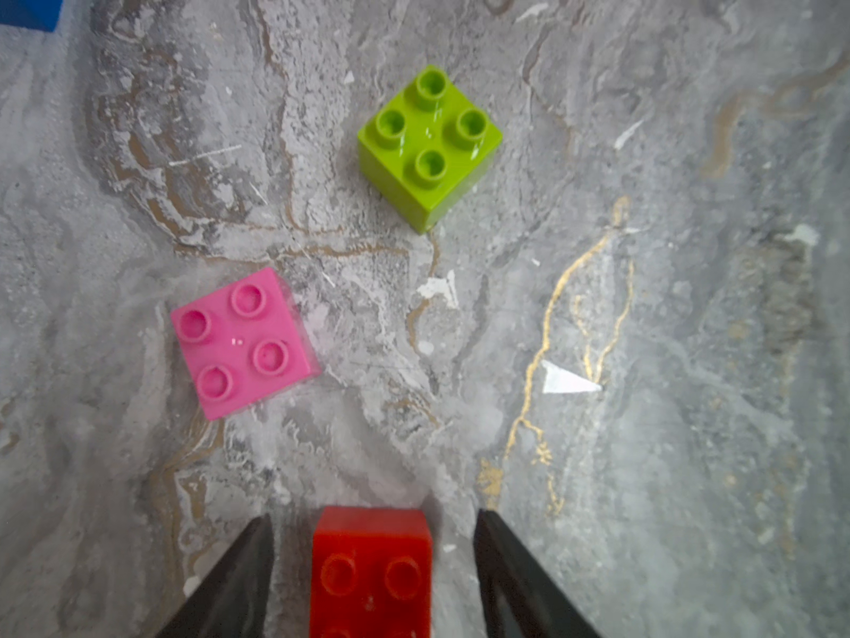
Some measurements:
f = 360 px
The sideways and vertical offset from the gripper's axis to the red brick at (370, 568) is 1 mm left and 4 mm down.
